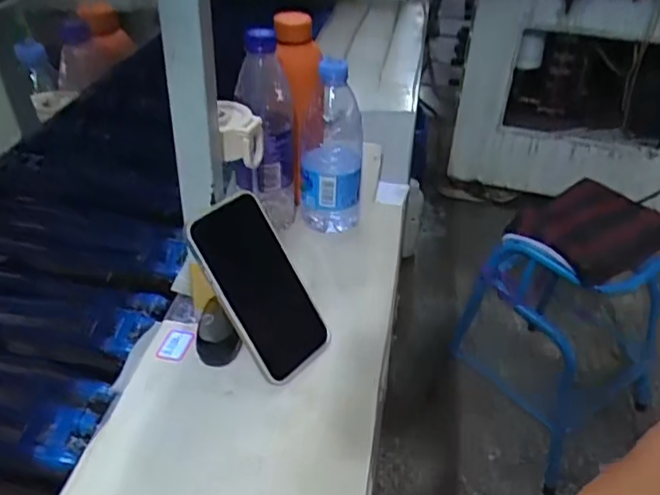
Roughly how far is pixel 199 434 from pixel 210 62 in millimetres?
294

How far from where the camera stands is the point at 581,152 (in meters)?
2.013

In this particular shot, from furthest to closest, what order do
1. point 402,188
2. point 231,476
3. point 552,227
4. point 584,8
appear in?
point 584,8, point 552,227, point 402,188, point 231,476

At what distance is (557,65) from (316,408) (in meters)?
1.938

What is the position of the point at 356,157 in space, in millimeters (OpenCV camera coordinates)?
(30, -103, 696)

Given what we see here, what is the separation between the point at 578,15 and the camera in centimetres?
169.6

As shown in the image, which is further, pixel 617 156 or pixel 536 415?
pixel 617 156

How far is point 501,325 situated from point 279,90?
0.918 meters

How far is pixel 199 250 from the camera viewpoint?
50.6 centimetres

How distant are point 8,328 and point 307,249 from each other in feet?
1.272

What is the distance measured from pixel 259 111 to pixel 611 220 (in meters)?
0.895

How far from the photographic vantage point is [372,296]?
2.221 ft

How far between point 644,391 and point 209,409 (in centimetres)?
127.5

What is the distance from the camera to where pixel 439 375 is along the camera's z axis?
1.371 meters

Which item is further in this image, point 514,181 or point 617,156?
point 514,181

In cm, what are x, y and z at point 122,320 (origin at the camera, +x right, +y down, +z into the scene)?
(-23.3, 8.1, 68.6)

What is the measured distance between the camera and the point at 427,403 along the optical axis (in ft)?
4.434

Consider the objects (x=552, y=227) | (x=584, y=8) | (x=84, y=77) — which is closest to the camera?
(x=84, y=77)

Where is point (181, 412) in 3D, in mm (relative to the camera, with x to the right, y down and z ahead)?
(-125, 138, 513)

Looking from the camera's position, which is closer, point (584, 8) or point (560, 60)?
point (584, 8)

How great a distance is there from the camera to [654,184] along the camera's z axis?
1997mm

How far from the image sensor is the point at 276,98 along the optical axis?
25.47 inches

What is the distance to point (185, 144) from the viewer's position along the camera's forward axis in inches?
19.51
